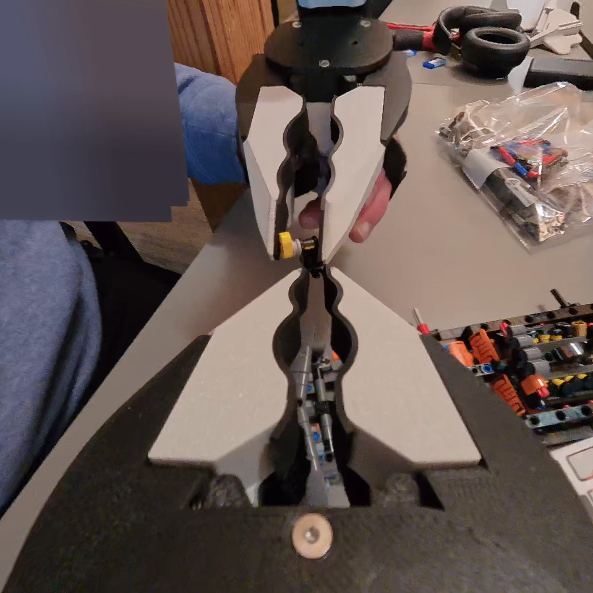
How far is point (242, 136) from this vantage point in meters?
0.17

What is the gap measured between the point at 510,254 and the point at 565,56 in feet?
1.59

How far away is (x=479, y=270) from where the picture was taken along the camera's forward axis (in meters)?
0.29

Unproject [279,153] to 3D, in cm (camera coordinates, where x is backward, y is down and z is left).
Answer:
(-16.3, -6.7, 0.7)

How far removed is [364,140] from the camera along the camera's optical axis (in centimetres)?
16.1

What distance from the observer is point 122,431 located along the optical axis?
0.230 ft

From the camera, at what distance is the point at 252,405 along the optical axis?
0.244 feet

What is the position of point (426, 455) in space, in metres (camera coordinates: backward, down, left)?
(-0.062, 0.031, -0.025)

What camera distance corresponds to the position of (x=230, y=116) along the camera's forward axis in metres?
0.30

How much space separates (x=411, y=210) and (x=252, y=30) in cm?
43.4

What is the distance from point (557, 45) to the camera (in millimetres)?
539

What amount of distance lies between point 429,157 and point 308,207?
24.6 cm

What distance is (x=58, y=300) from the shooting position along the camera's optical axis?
298mm

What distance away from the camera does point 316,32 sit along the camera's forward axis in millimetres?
197

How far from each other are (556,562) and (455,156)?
42.2 cm

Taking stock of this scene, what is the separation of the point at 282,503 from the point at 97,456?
0.17 metres

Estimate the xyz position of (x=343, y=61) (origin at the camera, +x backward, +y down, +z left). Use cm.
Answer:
(-18.2, -12.5, -2.6)
